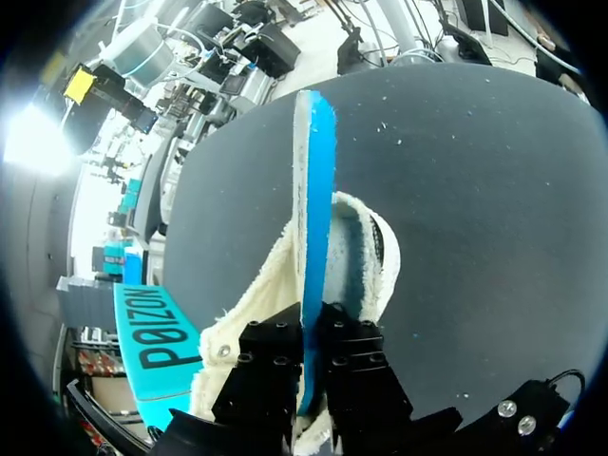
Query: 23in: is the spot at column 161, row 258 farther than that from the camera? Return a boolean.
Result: true
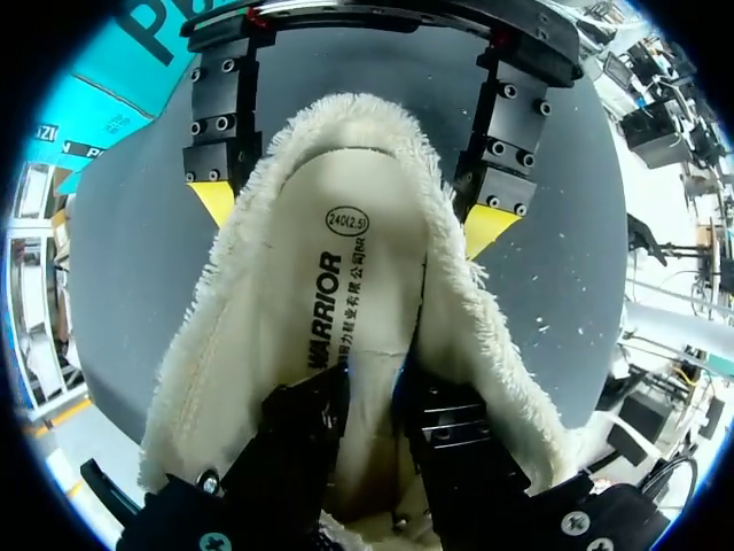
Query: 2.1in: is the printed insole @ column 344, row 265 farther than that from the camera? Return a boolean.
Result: true
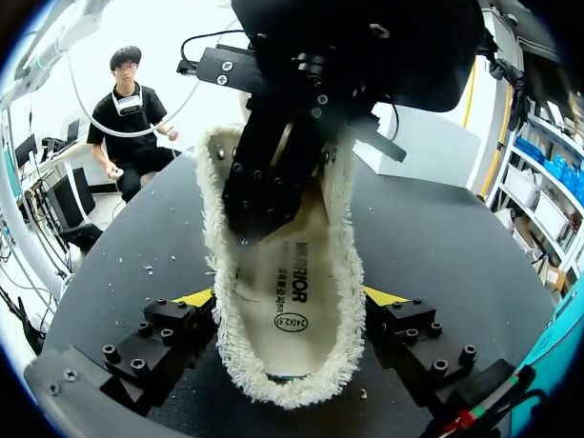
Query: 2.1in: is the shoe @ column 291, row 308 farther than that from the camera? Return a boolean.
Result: true
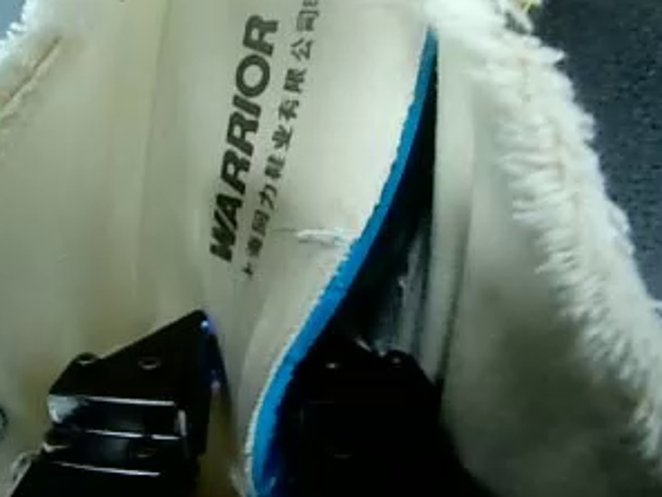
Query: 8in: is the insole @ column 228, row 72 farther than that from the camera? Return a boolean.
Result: false
